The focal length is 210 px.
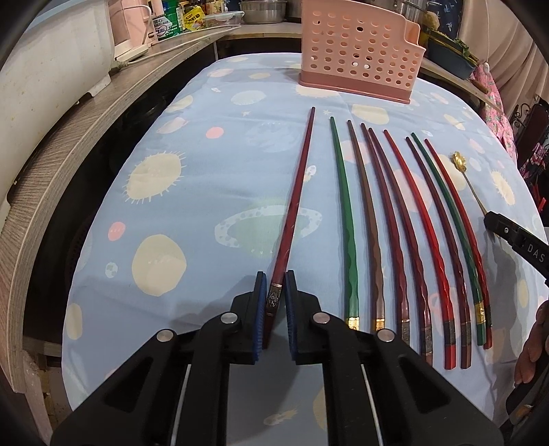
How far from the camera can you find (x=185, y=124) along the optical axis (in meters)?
0.214

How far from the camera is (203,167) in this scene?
0.576ft

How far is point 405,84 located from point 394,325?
32.6cm

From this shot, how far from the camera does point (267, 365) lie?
10.1cm

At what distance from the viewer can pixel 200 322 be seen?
4.46 inches

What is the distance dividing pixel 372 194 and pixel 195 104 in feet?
0.809

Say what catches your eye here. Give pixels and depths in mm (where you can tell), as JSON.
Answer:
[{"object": "counter bottles", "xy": [175, 20]}, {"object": "pink caddy", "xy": [357, 55], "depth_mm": 203}, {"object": "dark red chopstick", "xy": [294, 202], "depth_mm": 153}]

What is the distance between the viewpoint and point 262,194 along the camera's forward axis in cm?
15.9

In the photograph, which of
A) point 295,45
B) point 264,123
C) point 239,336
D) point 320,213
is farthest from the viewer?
point 295,45

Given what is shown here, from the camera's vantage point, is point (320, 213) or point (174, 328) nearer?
point (174, 328)

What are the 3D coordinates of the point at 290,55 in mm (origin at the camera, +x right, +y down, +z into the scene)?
(32, -362, 353)

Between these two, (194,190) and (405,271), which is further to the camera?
(194,190)

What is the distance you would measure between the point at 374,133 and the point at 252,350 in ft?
0.736

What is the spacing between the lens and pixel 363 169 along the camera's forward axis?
168 mm

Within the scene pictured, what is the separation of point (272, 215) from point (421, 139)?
21.2 centimetres

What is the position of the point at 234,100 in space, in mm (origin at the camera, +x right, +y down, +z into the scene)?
(-53, -159, 238)

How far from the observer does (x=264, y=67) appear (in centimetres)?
30.7

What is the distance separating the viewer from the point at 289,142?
0.189 meters
